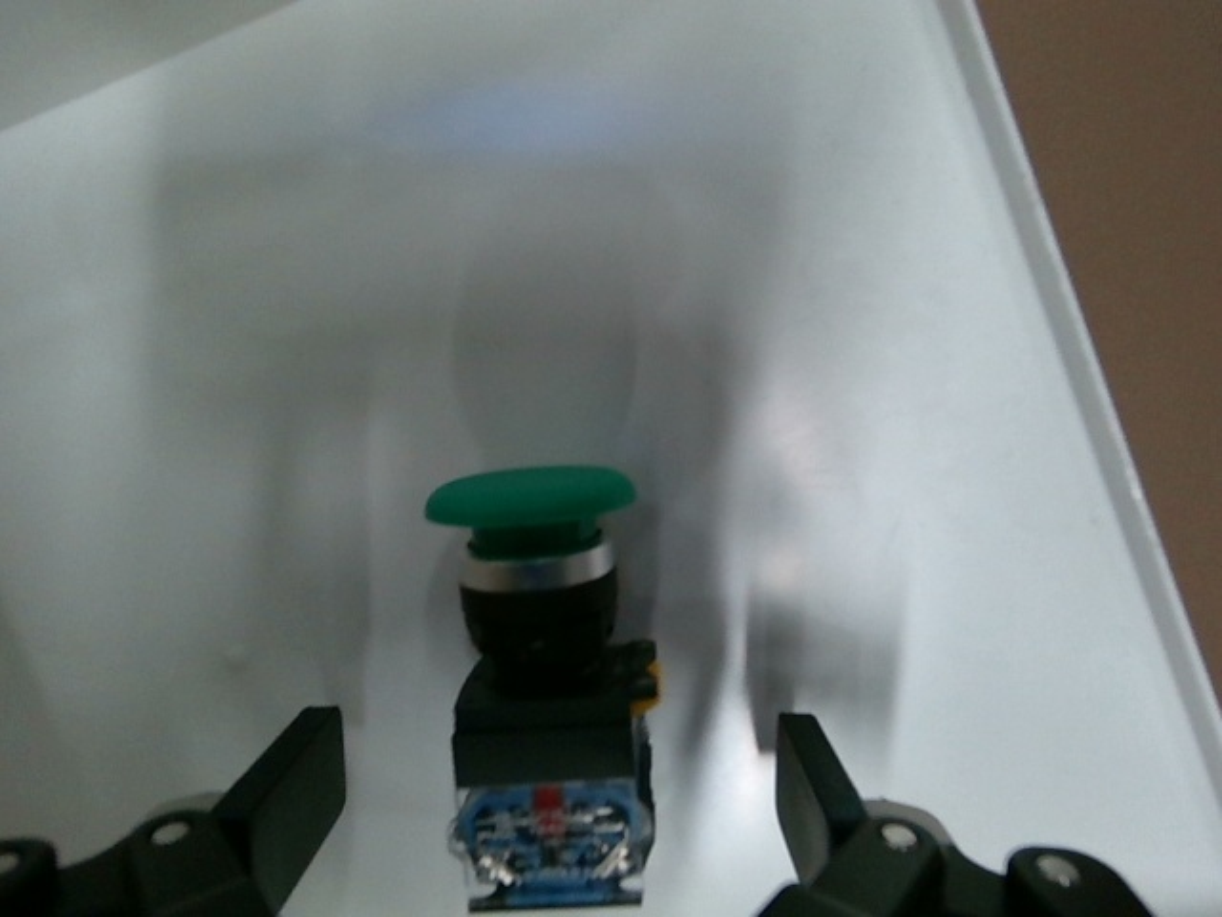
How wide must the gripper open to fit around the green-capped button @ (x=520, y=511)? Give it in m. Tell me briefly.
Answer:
Edge to edge, the green-capped button @ (x=520, y=511) spans 0.016 m.
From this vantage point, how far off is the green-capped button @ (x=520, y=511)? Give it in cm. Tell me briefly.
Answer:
Looking through the camera, the green-capped button @ (x=520, y=511) is about 13.1 cm away.
